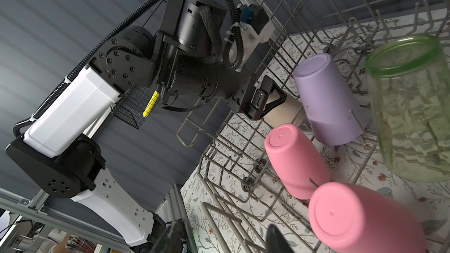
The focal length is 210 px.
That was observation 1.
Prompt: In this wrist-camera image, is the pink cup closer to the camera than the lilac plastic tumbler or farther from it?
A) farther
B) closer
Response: B

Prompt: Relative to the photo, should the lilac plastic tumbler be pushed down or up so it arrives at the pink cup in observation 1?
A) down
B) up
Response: A

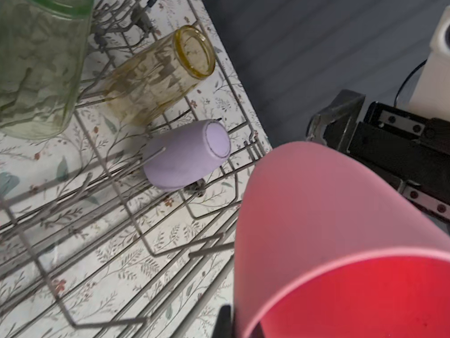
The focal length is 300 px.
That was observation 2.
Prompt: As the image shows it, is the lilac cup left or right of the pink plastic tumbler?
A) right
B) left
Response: B

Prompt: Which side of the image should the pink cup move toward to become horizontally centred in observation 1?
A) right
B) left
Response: B

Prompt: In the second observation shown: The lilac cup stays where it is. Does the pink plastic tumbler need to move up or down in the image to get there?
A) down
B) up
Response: B

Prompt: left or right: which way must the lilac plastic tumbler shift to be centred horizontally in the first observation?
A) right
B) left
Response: B

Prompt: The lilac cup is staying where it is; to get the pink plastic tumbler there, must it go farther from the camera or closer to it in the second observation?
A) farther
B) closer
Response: A

